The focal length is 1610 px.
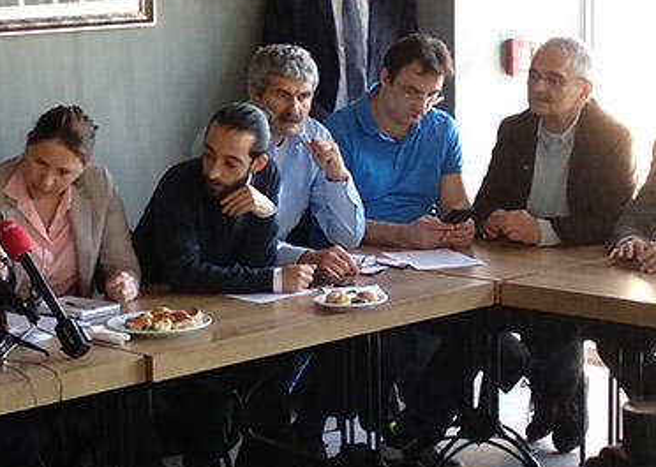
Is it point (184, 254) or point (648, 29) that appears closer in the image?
point (184, 254)

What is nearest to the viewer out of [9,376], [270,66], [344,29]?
[9,376]

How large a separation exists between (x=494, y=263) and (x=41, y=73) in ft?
5.66

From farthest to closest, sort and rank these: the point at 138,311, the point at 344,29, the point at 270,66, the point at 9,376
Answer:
1. the point at 344,29
2. the point at 270,66
3. the point at 138,311
4. the point at 9,376

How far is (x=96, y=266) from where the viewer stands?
4238 millimetres

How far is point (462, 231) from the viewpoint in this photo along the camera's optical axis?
4732 millimetres

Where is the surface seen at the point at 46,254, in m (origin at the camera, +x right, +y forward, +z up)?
(-0.73, 4.16, -0.05)

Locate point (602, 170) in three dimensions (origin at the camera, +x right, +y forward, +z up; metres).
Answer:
(0.80, 4.76, 0.18)

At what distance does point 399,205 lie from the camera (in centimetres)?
500

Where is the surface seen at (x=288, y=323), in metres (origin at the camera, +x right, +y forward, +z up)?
(-0.09, 3.80, -0.21)

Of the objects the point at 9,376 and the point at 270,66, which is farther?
the point at 270,66

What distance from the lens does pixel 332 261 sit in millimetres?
4257

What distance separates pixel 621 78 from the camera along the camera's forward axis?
20.7ft

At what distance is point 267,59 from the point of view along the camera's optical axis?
15.2 feet

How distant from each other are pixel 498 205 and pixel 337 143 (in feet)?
1.72

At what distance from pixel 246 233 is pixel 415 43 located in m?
0.86

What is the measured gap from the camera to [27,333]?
3.58 metres

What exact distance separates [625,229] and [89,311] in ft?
5.25

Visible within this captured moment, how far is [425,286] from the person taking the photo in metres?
4.22

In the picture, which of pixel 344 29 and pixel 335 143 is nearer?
pixel 335 143

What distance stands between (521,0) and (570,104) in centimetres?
150

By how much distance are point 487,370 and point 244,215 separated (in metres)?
0.87

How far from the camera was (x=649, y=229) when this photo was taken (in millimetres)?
4606
